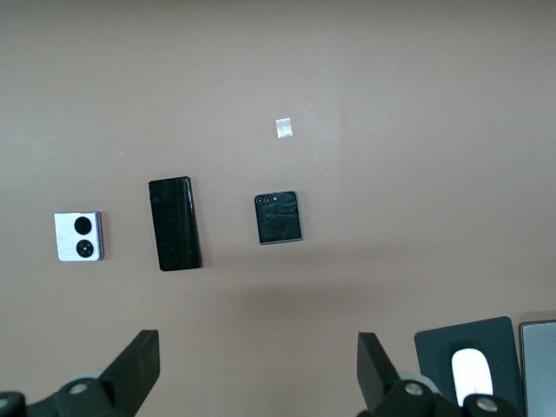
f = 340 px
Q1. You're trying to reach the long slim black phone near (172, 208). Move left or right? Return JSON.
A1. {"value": "left"}

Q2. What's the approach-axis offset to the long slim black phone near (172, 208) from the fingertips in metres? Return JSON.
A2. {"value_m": 0.407}

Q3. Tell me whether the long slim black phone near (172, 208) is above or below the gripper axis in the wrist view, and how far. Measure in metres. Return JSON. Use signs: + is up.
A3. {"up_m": 0.034}

